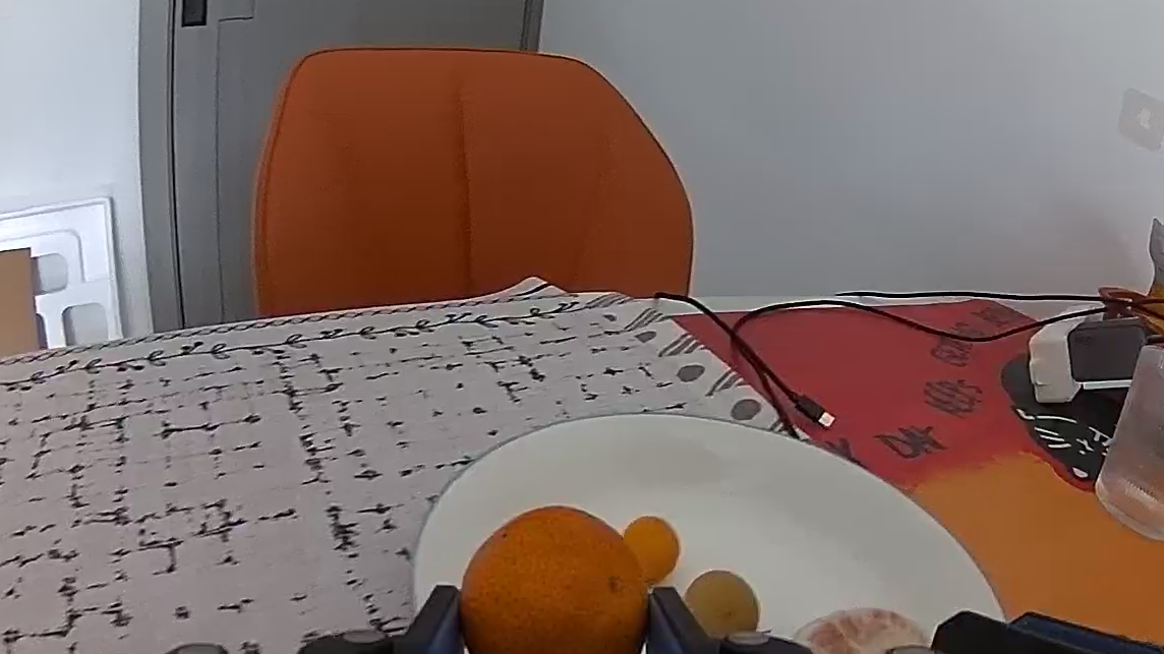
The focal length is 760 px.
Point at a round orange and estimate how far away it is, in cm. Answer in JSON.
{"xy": [553, 606], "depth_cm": 12.9}
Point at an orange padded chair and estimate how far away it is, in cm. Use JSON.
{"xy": [466, 184], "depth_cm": 74.7}
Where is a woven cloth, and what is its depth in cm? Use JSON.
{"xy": [110, 459], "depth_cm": 30.2}
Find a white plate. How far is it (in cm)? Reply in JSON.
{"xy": [822, 499], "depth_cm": 30.1}
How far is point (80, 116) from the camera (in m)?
1.218
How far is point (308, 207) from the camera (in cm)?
59.7
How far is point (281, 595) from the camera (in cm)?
25.3
